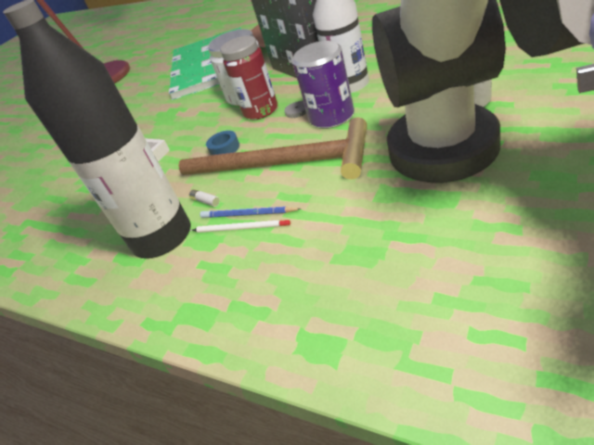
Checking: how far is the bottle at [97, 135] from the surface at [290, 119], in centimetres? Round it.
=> Approximately 36 cm
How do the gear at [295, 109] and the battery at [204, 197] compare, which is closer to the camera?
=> The battery
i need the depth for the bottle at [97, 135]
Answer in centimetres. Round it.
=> Approximately 52 cm
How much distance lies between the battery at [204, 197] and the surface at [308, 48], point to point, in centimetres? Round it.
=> Approximately 27 cm
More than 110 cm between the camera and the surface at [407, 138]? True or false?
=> False
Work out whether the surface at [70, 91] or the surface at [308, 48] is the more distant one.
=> The surface at [308, 48]
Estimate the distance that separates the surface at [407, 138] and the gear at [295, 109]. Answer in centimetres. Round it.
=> Approximately 25 cm
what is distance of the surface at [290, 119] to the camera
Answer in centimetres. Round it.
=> Approximately 81 cm
